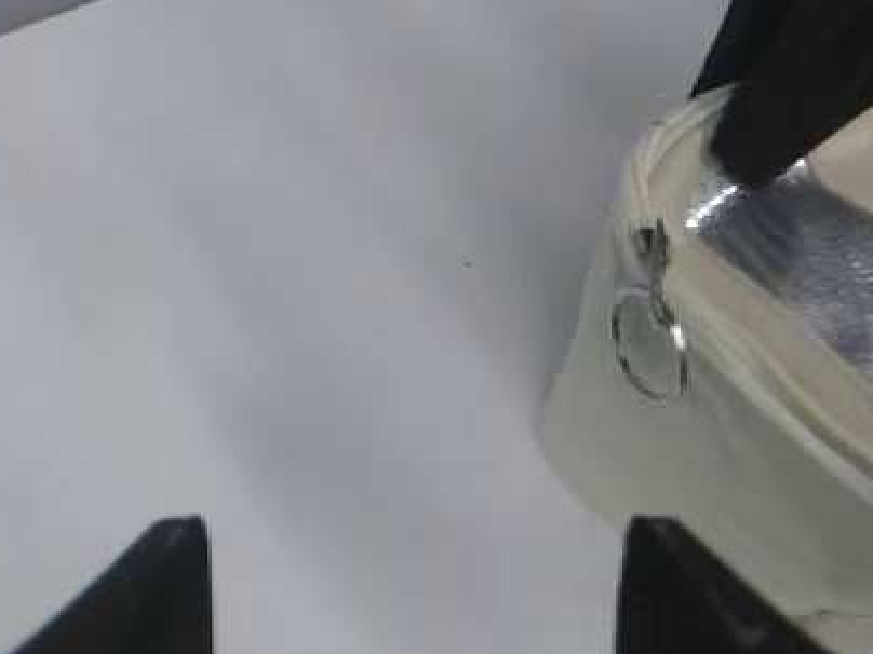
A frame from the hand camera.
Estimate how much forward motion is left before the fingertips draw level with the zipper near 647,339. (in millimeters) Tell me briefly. Still 131 mm.
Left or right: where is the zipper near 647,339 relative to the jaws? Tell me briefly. Confirmed: right.
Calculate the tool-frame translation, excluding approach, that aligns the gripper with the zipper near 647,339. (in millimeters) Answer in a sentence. Move the gripper 57 mm to the right and 21 mm down.
